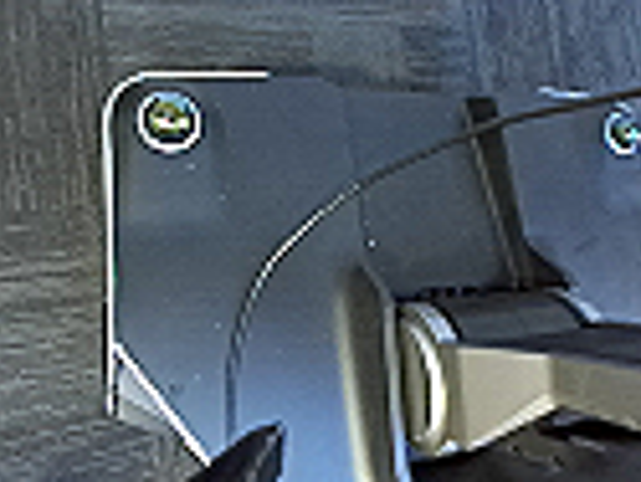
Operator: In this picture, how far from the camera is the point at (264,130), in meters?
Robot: About 0.444 m from the camera.
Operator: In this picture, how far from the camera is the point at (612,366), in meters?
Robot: About 0.235 m from the camera.
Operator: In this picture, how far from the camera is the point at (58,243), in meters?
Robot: About 0.625 m from the camera.
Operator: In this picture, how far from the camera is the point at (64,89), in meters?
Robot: About 0.647 m from the camera.
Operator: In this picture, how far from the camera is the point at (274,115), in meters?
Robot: About 0.451 m from the camera.
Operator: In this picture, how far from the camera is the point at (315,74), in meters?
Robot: About 0.759 m from the camera.
